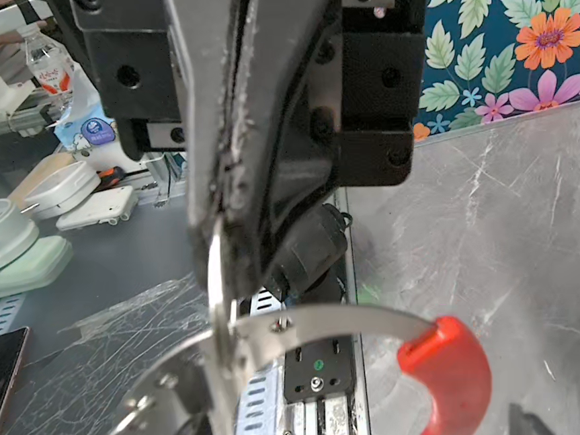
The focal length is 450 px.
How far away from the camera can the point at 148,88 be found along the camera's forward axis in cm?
14.5

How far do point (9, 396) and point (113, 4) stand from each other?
57.5 centimetres

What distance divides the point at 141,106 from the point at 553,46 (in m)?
0.700

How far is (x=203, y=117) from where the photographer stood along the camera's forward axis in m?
0.085

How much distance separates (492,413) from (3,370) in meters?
0.549

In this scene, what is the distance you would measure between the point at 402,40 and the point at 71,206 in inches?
28.43

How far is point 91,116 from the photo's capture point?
784 millimetres

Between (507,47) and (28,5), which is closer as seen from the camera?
(507,47)

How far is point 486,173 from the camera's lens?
1.909 ft

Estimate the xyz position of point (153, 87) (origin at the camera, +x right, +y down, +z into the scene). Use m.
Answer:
(-0.040, -0.038, 0.144)

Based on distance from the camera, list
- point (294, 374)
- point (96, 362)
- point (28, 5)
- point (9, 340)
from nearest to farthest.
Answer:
point (294, 374) < point (96, 362) < point (9, 340) < point (28, 5)

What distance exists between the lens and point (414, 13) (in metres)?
0.134

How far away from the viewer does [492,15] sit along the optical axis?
61.0 cm

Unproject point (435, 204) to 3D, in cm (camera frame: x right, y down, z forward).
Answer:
(19.5, -1.7, 57.5)

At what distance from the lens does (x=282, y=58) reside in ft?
0.311

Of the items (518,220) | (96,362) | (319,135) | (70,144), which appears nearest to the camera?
(319,135)

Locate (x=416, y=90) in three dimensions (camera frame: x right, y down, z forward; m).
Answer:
(0.042, -0.039, 0.141)

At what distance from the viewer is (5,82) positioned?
3.822ft

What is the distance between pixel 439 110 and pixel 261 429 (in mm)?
519

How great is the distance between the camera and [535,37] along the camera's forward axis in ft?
2.061

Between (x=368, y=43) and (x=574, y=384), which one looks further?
(x=574, y=384)

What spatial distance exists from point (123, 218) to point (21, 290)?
152 millimetres
